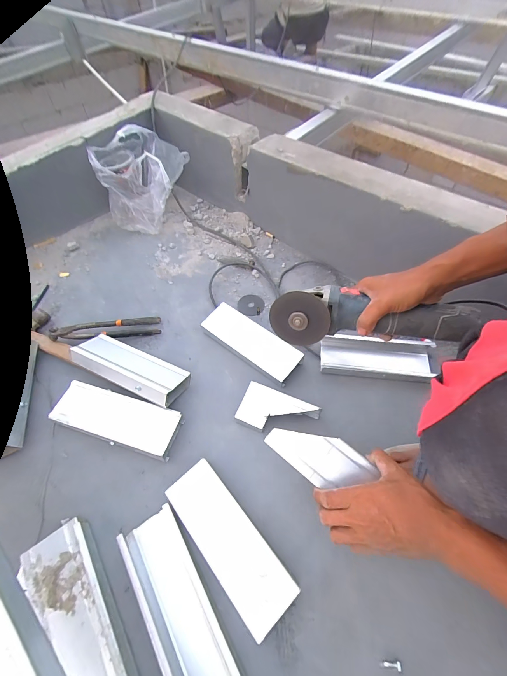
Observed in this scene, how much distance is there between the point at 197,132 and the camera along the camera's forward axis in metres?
0.808

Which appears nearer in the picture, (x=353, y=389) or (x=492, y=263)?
(x=492, y=263)

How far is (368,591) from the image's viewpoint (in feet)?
1.281

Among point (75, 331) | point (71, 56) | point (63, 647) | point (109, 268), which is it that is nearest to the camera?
point (63, 647)

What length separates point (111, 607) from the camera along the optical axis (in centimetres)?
37.0

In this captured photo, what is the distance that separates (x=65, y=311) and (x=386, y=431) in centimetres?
76.2

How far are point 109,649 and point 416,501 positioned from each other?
15.87 inches

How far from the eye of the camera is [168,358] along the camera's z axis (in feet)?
2.002

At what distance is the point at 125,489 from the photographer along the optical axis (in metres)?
0.471

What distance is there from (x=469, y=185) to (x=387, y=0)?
1.210 metres

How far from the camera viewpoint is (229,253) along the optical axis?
80.4 centimetres

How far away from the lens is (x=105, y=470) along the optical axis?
19.26 inches

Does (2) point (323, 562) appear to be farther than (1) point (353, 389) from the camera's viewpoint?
No

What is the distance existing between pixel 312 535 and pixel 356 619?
0.339ft

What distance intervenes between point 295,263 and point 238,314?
0.861 feet

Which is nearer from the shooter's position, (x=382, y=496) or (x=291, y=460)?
(x=382, y=496)

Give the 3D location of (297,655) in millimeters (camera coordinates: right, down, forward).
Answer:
(55, 397, 359)

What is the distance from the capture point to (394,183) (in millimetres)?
590

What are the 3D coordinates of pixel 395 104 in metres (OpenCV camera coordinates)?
(0.406, -0.670, 0.820)

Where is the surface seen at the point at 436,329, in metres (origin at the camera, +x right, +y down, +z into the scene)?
(0.256, -0.012, 0.399)

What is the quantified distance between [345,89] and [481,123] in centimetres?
39.7

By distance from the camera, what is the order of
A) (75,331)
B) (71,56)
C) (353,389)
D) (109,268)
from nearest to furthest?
1. (353,389)
2. (75,331)
3. (109,268)
4. (71,56)

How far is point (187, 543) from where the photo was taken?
0.406 m
